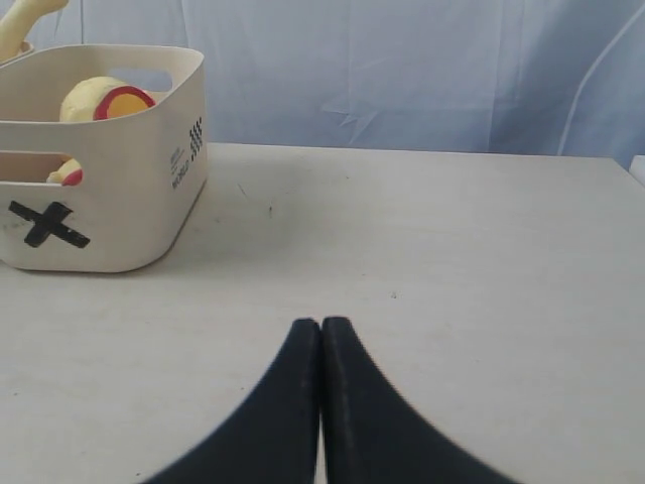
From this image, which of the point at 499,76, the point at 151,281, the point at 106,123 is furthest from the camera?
the point at 499,76

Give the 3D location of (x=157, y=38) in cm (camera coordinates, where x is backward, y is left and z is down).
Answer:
(-74.7, 24.3, -27.3)

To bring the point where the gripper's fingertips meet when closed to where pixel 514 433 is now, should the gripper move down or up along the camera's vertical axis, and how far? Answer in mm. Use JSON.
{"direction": "down", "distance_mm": 97}

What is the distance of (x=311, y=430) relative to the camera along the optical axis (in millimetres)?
76

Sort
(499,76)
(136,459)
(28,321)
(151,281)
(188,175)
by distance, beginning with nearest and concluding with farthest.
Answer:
(136,459)
(28,321)
(151,281)
(188,175)
(499,76)

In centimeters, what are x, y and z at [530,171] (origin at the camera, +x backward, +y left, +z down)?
(-61.5, -25.9, -6.1)

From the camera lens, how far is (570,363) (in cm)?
35.5

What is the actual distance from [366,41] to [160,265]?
0.450 metres

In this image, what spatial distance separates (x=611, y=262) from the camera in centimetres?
45.6

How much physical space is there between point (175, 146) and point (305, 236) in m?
0.147

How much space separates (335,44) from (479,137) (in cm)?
26.0

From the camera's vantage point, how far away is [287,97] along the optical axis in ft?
2.520

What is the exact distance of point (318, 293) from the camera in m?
0.414

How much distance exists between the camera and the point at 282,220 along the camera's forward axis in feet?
1.684

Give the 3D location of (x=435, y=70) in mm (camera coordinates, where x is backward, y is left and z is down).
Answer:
(-721, -167, -219)

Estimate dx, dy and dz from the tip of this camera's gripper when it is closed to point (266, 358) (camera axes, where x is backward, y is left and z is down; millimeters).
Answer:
(-233, 38, 65)

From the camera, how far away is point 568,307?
1.325ft

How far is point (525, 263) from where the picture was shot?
17.85 inches

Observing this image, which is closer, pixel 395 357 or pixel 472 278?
pixel 395 357

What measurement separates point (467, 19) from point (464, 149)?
19.1cm

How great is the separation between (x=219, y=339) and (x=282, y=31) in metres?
0.501

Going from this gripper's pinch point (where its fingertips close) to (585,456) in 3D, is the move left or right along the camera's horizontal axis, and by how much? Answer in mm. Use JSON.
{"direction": "right", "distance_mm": 156}

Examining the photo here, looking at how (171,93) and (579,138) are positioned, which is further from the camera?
(579,138)

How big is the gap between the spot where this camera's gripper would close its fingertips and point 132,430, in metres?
0.236

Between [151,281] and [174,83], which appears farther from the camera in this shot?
[174,83]

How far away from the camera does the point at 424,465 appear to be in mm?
61

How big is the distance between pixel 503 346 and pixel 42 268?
1.241 ft
